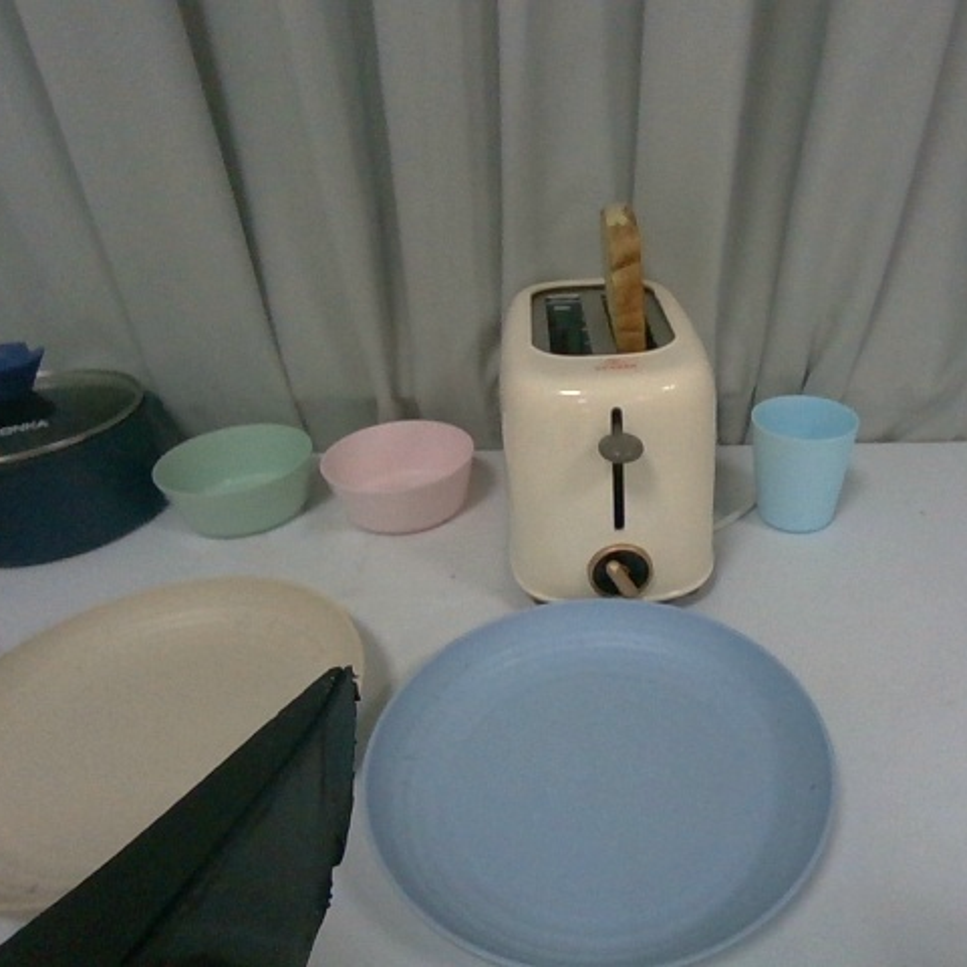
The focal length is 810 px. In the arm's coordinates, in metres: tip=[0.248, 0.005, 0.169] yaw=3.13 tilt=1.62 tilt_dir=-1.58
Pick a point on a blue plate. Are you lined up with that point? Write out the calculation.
Blue plate: at (599, 780)
Spot straight below the gripper: below the picture
Error right in the picture ≈ -0.010 m
Error up in the picture ≈ 0.216 m
Picture right, in the arm's axes = (cos(yaw), sin(yaw)) = (cos(3.13), sin(3.13)) = (-1.000, 0.012)
Picture up, in the arm's axes = (-sin(yaw), cos(yaw)) = (-0.012, -1.000)
Move = error right × picture right + error up × picture up = -0.010 × (-1.000, 0.012) + 0.216 × (-0.012, -1.000) = (0.007, -0.216) m
Target = tip + move = (0.248, 0.005) + (0.007, -0.216) = (0.255, -0.211) m
Length of the move = √(0.007² + (-0.216)²) = 0.216 m
Lined up (within 0.02 m)? 0.216 ≥ 0.02, so no
